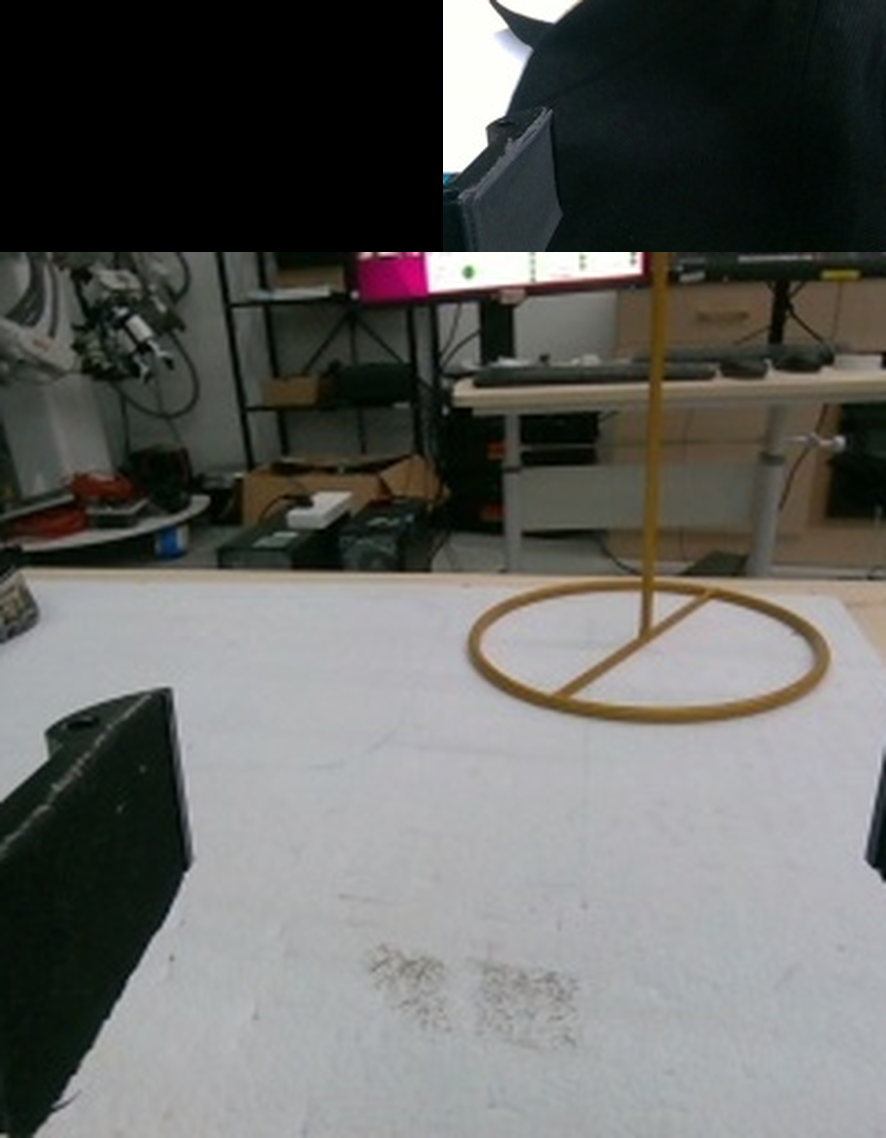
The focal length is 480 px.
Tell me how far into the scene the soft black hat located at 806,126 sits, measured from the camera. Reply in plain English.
Measured from the camera, the soft black hat located at 806,126 is 10.3cm away.
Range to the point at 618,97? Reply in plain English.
Measured from the camera, the point at 618,97 is 12.9cm away.
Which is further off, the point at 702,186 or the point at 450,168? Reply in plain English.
Looking at the point at 702,186 and the point at 450,168, the one further back is the point at 450,168.
